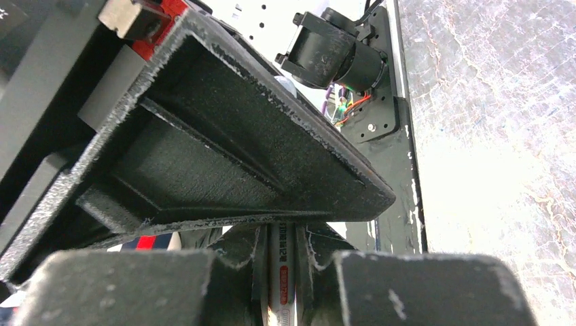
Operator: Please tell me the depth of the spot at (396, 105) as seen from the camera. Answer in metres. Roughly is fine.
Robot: I'd estimate 0.38m.
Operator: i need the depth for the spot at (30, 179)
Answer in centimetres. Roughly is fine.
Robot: 8cm.
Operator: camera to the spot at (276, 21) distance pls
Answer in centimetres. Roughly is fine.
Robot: Estimated at 34cm.
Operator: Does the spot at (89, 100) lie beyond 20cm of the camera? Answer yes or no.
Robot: no
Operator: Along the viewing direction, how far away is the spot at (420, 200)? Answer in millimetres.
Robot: 334mm.
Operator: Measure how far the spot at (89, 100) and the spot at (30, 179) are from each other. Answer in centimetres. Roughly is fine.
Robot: Somewhere around 3cm.
